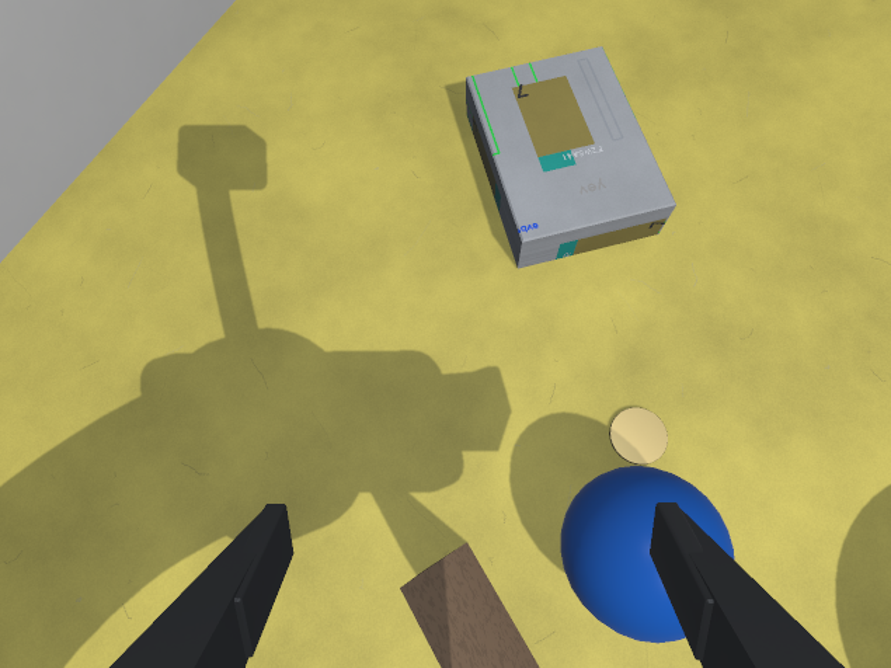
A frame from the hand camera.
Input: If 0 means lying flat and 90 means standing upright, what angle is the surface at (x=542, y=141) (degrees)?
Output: 0
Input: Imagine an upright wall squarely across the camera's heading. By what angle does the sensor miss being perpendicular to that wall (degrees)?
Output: 20
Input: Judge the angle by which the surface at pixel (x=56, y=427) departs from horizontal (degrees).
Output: 0
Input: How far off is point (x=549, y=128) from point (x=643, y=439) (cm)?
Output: 14.8
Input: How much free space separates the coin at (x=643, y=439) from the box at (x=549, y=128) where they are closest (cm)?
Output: 7.7
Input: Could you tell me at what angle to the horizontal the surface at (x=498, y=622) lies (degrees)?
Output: 75
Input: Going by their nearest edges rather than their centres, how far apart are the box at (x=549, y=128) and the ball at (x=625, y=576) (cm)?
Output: 10.1
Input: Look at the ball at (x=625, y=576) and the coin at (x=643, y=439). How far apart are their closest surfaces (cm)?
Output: 1.5
